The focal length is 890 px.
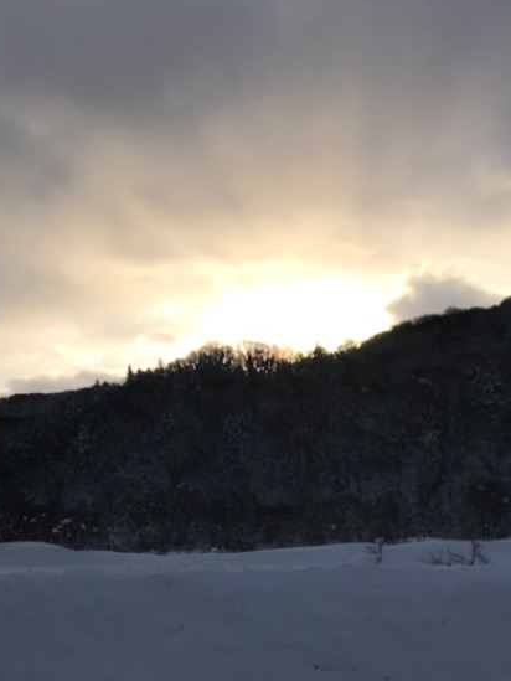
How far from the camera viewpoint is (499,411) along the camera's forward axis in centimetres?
5622

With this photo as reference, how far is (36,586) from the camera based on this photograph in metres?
9.63

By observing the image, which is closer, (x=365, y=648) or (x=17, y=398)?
(x=365, y=648)

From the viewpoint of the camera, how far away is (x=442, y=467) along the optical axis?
5236cm

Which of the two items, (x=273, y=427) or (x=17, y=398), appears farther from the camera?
(x=17, y=398)

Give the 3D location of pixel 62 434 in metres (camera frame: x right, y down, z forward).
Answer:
(-14.37, 7.07, 65.64)

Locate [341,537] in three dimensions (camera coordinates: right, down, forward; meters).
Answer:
(3.62, 8.29, 36.90)

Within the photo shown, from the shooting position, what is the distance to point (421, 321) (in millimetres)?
73580

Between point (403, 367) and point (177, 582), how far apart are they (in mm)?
58185

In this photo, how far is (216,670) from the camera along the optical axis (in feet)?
25.8

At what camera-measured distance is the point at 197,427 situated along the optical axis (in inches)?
2483

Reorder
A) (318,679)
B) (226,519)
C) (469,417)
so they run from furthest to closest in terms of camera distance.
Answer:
(469,417), (226,519), (318,679)

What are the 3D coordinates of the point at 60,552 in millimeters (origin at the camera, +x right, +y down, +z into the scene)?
(-4905, 5328, 21816)

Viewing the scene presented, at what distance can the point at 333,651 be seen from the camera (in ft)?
24.7

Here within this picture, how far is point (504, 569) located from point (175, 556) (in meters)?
12.0

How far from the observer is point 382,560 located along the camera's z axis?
12.4 meters

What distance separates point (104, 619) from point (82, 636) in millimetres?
287

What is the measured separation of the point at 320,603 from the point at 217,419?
55.7 meters

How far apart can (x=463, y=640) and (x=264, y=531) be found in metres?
33.5

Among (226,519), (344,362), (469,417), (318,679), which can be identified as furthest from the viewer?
(344,362)

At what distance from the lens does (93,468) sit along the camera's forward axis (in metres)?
61.1

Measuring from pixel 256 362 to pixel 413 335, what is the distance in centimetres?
1270

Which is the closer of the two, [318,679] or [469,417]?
[318,679]
